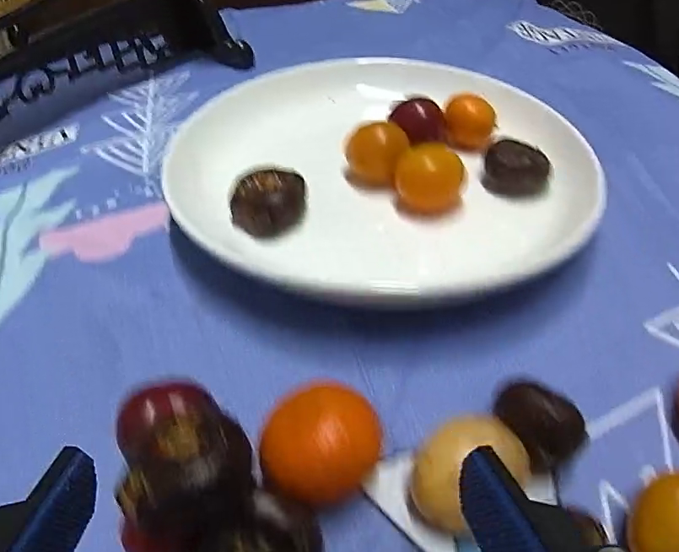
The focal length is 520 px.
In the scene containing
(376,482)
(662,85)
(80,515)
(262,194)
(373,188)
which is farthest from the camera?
(662,85)

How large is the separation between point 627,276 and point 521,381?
127 millimetres

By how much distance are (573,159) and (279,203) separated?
0.591 feet

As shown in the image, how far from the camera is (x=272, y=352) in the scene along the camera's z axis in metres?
0.230

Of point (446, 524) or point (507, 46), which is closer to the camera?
point (446, 524)

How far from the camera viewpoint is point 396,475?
0.610 feet

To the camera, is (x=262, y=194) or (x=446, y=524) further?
(x=262, y=194)

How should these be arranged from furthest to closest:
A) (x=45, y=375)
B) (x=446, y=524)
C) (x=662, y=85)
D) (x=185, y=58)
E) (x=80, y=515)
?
1. (x=185, y=58)
2. (x=662, y=85)
3. (x=45, y=375)
4. (x=446, y=524)
5. (x=80, y=515)

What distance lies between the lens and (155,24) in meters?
0.460

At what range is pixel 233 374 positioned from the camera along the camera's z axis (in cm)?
22.1

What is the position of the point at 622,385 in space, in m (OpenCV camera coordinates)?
(0.130, 0.046, 0.207)

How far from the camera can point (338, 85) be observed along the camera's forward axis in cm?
38.2

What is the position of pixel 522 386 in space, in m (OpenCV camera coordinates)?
(0.066, 0.038, 0.175)

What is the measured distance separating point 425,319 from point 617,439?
104mm

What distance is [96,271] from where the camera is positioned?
0.897ft

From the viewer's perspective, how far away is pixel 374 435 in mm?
169

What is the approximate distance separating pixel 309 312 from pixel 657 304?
18.5cm

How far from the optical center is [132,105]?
0.439 metres

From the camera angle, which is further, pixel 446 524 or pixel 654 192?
pixel 654 192

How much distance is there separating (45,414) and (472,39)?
1.654ft

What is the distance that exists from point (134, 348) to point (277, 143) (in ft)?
0.574

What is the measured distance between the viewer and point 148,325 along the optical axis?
0.244m

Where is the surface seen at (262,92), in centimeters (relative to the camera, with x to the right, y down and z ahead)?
(-5.3, -13.4, 35.9)
